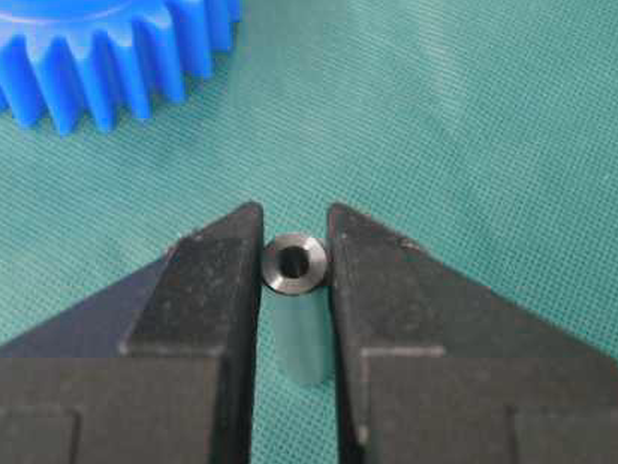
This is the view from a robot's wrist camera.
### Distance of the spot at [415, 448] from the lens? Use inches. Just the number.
3.3

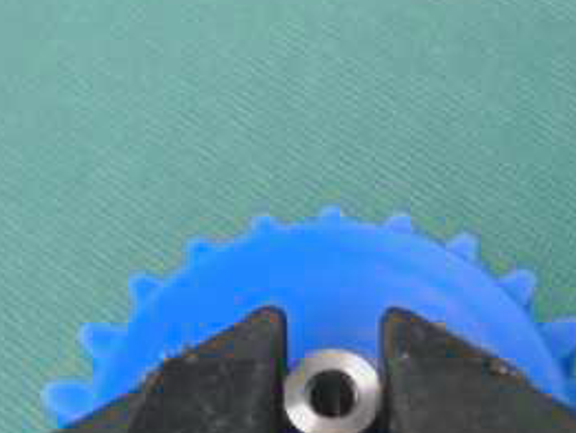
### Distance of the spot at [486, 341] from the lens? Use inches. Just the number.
6.8

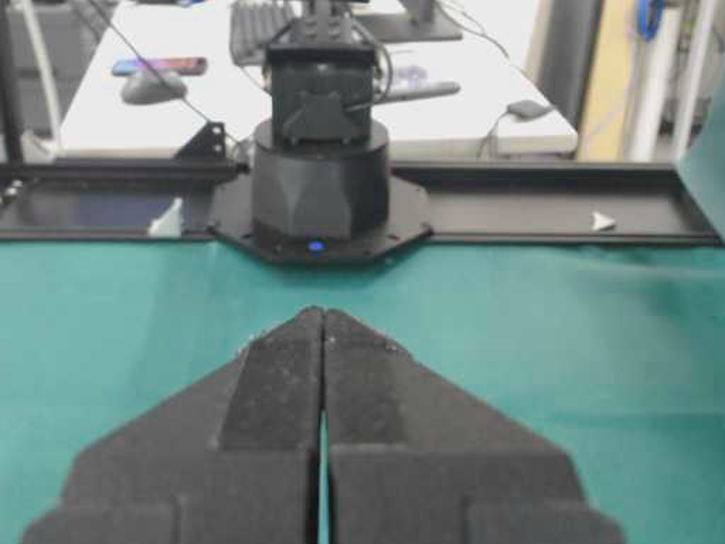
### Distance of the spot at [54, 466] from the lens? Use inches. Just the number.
21.6

